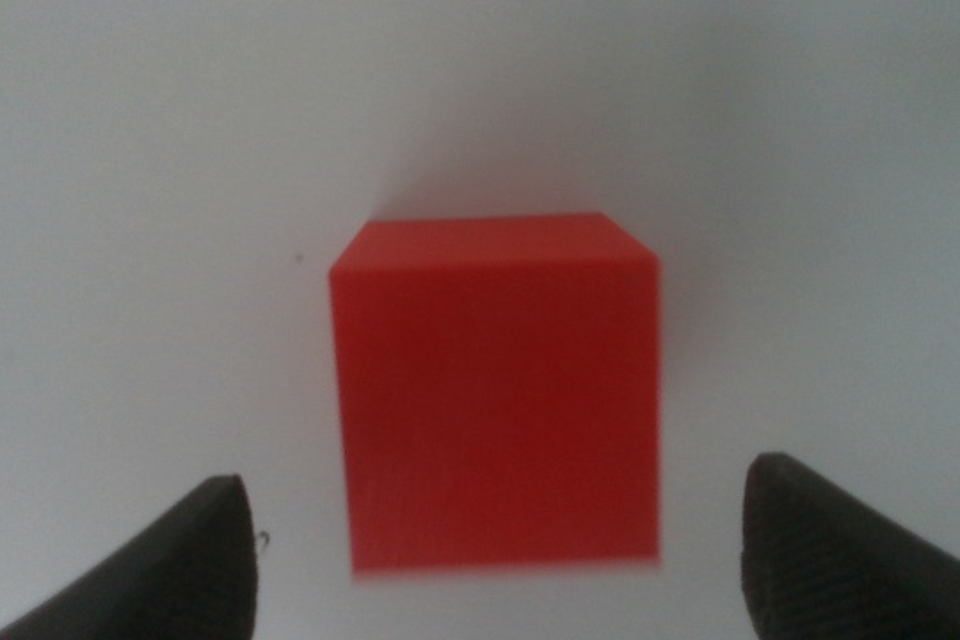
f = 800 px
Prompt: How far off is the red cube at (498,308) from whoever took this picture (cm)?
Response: Roughly 12.1 cm from the viewpoint.

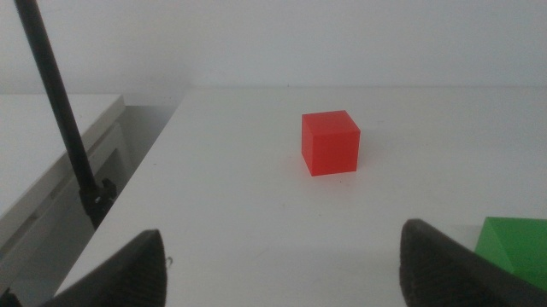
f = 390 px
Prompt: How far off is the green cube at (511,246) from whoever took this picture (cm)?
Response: Roughly 25.8 cm from the viewpoint.

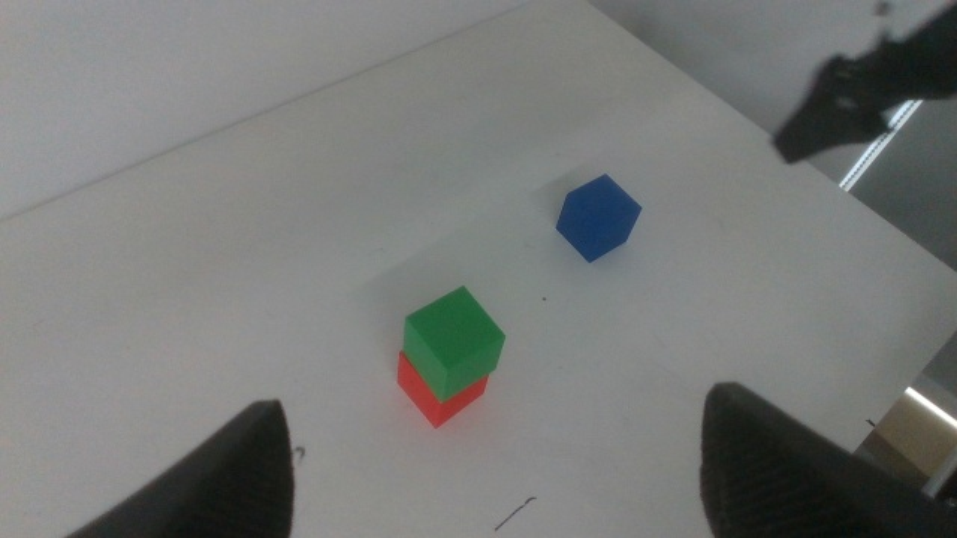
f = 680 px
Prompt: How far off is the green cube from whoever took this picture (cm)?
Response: Roughly 44.8 cm from the viewpoint.

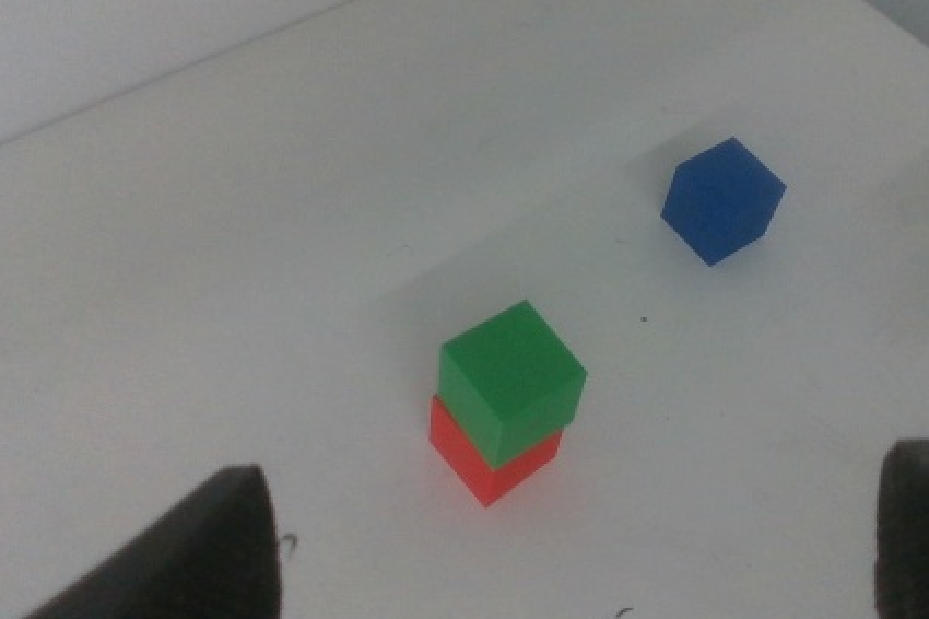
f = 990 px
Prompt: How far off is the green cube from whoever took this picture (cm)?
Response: Roughly 45.2 cm from the viewpoint.

